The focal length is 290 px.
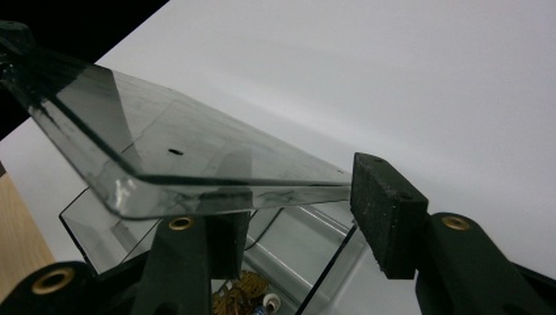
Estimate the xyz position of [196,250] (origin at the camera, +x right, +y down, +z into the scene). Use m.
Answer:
(-0.018, 0.020, 0.062)

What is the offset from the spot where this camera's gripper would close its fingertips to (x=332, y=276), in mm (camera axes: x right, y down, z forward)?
(18, 52, 27)

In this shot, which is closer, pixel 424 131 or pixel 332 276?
pixel 332 276

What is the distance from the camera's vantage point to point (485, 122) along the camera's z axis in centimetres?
19.3

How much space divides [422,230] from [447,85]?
19.1 cm

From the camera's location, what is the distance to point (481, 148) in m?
0.184

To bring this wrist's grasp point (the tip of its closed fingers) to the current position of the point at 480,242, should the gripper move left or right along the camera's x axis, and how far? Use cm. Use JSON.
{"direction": "right", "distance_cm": 3.6}

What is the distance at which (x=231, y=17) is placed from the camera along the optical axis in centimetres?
38.7

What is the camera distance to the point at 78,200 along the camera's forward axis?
209 millimetres

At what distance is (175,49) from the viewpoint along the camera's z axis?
0.386m

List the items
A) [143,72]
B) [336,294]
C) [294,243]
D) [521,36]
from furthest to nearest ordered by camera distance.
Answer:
1. [143,72]
2. [521,36]
3. [294,243]
4. [336,294]

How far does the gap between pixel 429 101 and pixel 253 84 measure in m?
0.162

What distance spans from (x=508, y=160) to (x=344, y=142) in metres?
0.103

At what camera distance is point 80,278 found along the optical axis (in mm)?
57

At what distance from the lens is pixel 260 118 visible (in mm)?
262

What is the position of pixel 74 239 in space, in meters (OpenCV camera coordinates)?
(-0.135, 0.055, 0.187)

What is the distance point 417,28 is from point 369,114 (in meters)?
0.111

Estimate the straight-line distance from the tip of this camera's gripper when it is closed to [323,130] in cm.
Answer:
12.6

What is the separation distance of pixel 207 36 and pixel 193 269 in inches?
14.90

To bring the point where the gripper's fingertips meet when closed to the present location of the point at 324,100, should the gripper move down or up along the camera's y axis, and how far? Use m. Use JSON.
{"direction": "up", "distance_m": 0.056}

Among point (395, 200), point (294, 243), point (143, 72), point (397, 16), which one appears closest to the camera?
point (395, 200)

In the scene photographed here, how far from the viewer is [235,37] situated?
13.97 inches

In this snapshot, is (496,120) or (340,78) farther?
(340,78)

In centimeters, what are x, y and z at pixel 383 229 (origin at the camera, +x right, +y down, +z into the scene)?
(2.8, 1.9, 7.6)

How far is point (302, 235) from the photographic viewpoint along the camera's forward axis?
0.616ft

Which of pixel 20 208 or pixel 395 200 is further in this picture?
pixel 20 208

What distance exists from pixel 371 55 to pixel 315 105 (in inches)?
2.89
